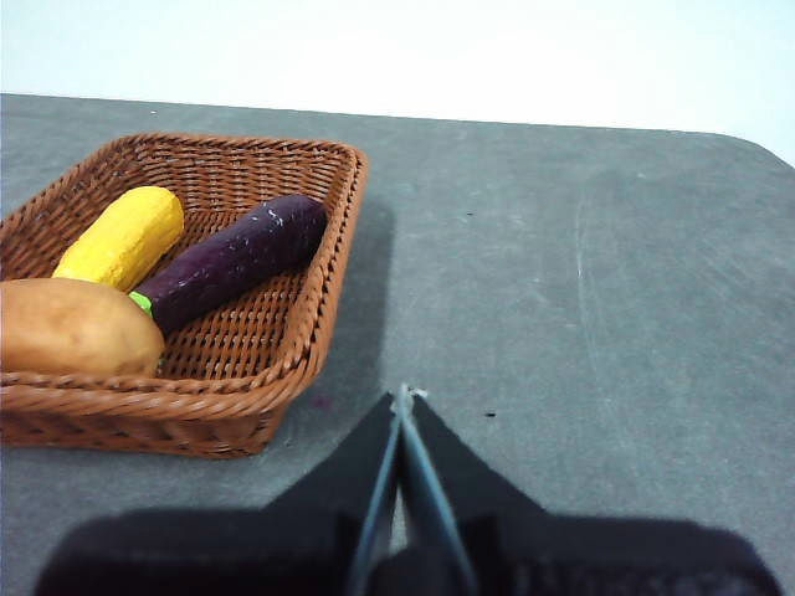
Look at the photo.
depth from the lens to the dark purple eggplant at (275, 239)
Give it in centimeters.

It's roughly 34.9 cm from the lens.

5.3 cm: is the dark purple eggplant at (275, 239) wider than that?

no

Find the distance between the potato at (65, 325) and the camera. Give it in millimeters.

Around 232 mm.

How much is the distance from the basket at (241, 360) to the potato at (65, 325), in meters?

Close to 0.091 m.

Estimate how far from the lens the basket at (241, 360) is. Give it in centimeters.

Depth: 30.3 cm.

